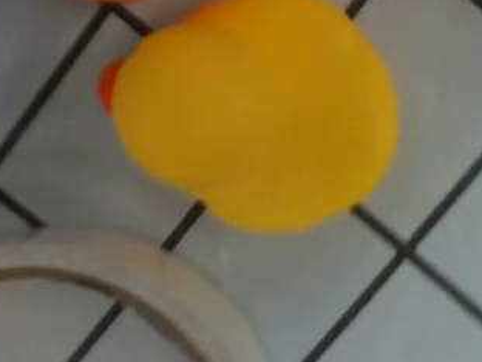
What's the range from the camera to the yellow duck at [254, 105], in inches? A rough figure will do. 6
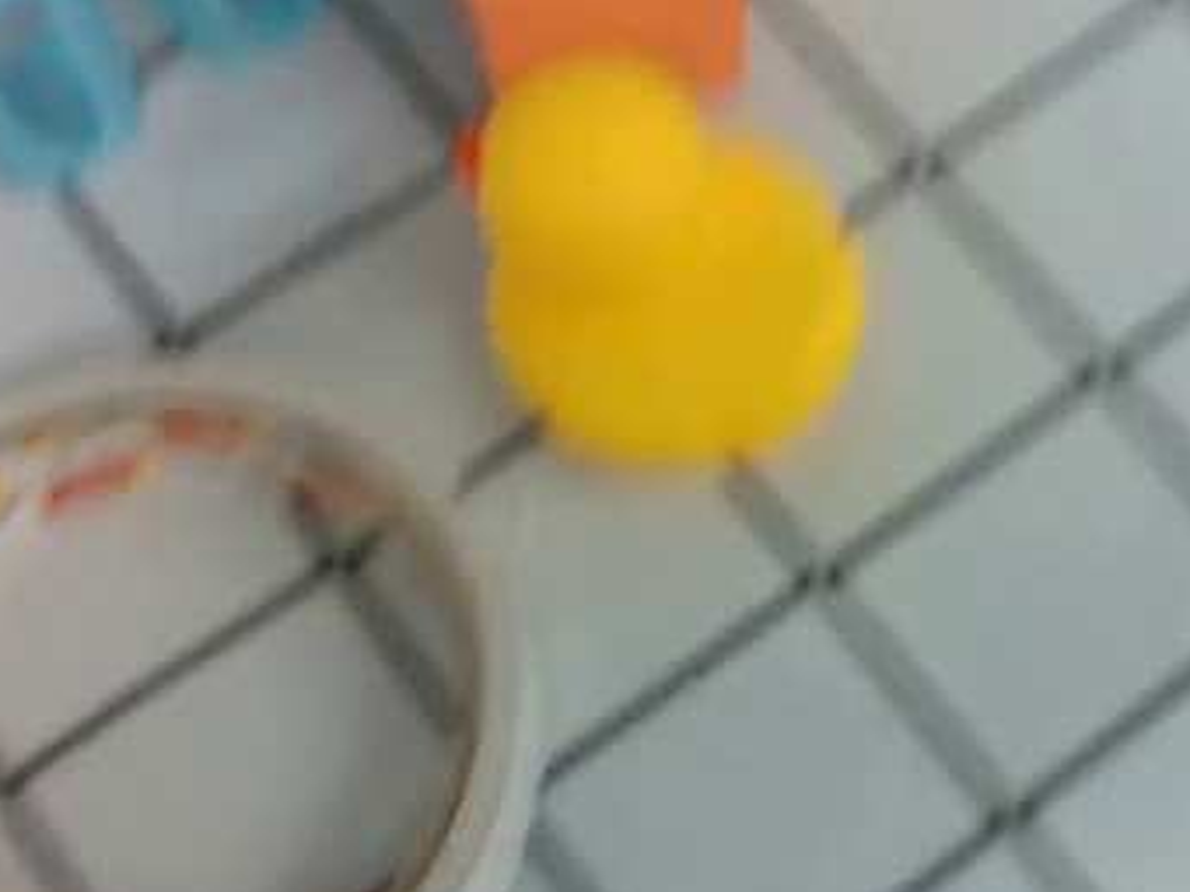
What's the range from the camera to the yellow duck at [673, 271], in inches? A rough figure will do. 10
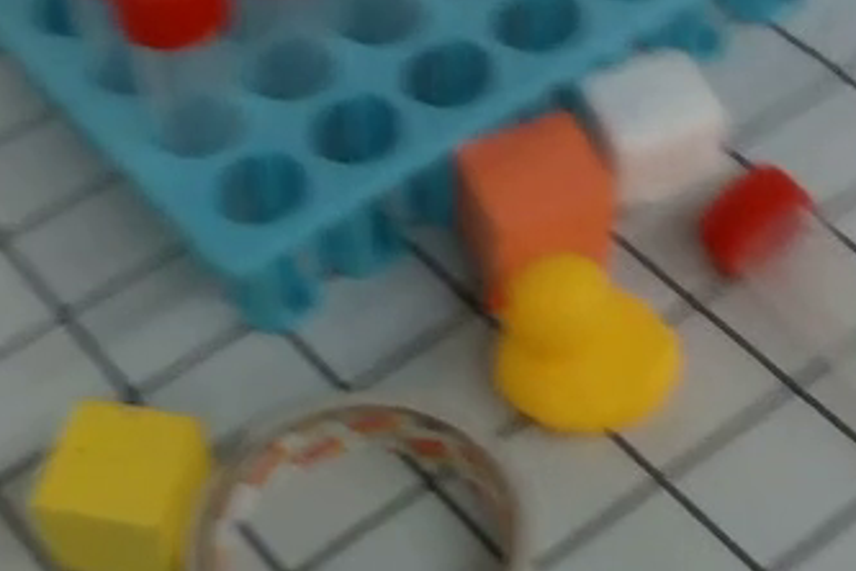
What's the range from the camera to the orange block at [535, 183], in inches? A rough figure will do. 17
